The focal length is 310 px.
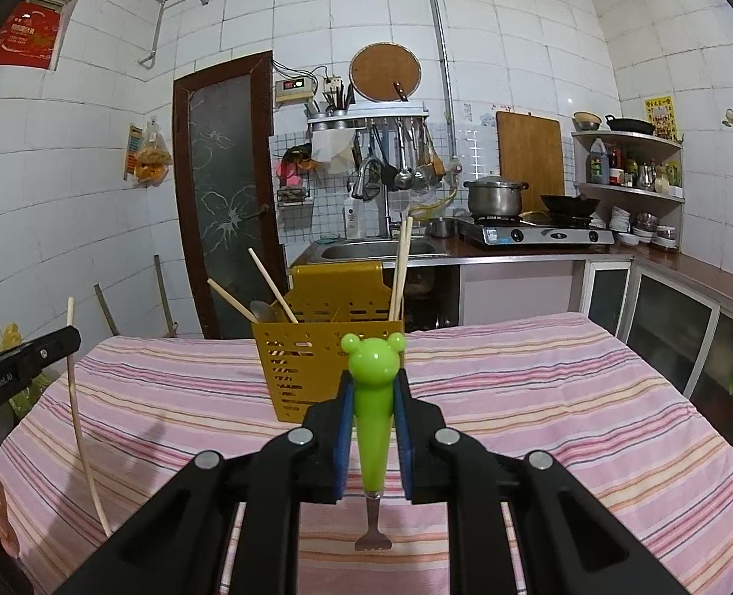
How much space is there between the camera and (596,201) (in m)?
1.096

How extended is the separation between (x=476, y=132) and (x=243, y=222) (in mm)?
1366

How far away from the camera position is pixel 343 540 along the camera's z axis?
0.186 m

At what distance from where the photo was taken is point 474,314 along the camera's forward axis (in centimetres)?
114.9

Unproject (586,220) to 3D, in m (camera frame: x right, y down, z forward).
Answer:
(1.042, -0.370, 1.153)

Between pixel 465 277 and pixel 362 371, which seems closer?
pixel 362 371

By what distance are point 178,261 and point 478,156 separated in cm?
184.8

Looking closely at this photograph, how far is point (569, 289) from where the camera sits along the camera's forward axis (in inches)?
45.34

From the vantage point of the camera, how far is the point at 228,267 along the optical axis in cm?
167.9

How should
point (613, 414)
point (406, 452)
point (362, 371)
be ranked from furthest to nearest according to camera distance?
point (613, 414), point (362, 371), point (406, 452)

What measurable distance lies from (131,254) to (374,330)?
1773 mm

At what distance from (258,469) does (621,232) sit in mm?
1977

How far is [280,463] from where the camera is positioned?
64mm

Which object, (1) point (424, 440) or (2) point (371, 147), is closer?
(1) point (424, 440)

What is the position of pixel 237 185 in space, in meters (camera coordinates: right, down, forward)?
(-0.719, -0.619, 1.516)

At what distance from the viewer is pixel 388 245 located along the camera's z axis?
1.334m

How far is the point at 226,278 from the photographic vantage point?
5.584 feet

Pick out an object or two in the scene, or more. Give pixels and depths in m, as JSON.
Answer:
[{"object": "green bear-headed fork", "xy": [374, 393], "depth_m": 0.106}]
